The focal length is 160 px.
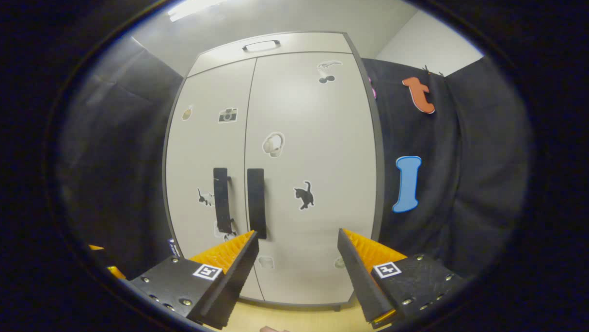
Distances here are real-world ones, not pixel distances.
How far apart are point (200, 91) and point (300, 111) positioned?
30.3 centimetres

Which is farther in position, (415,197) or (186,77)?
(415,197)

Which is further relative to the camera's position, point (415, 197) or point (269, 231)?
point (415, 197)

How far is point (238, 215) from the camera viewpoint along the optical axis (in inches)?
11.53

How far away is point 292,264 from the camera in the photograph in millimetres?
271

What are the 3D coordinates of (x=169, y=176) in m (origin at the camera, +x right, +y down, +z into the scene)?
(-0.323, 0.029, 0.304)

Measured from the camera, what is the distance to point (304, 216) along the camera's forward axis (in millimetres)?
273

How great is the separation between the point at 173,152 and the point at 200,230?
0.235 m

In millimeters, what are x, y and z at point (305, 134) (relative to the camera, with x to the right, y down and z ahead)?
(20, -66, 282)

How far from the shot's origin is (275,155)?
0.940 feet

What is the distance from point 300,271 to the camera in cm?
26.8

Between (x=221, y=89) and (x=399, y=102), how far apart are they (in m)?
0.795

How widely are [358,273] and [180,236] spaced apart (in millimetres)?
425

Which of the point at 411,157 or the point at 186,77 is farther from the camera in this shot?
the point at 411,157

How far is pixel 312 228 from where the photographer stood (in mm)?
270

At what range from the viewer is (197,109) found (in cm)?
32.4

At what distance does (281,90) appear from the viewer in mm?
296

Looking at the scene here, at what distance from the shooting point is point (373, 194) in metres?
0.260

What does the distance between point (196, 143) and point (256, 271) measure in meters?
0.374

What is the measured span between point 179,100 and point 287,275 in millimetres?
604

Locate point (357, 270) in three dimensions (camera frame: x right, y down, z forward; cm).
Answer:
(4.6, 8.7, 8.3)
